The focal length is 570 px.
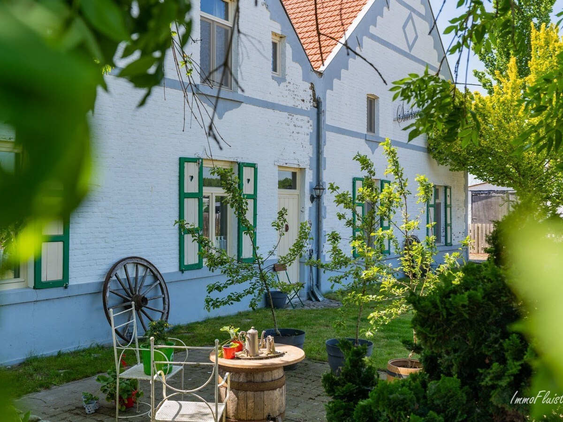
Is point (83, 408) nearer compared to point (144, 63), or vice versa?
point (144, 63)

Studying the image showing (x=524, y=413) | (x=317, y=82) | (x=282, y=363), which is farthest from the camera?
(x=317, y=82)

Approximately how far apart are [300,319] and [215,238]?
1.99 m

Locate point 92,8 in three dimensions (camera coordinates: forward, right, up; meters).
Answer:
(0.47, -0.16, 0.17)

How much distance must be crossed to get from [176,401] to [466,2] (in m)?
3.92

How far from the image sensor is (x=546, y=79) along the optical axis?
398cm

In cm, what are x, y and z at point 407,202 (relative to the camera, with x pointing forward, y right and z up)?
(1490, 331, 23)

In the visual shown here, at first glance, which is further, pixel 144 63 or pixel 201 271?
pixel 201 271

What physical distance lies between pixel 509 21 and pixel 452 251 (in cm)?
1428

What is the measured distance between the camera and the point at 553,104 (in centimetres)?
420

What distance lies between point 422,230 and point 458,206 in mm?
3314

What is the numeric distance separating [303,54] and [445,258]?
674 cm

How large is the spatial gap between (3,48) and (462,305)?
8.89 ft

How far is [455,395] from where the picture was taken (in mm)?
2632

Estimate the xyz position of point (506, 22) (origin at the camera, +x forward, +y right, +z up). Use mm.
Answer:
(4100, 1625, 1361)

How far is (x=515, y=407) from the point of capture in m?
2.48

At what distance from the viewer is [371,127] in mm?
14076

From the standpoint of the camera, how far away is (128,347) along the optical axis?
6042 millimetres

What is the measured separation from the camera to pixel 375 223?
689 centimetres

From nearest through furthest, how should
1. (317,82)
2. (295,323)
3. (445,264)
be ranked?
(445,264), (295,323), (317,82)

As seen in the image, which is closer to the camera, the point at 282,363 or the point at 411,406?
the point at 411,406

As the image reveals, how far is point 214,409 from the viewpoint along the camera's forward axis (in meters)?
4.78

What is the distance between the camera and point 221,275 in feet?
32.2
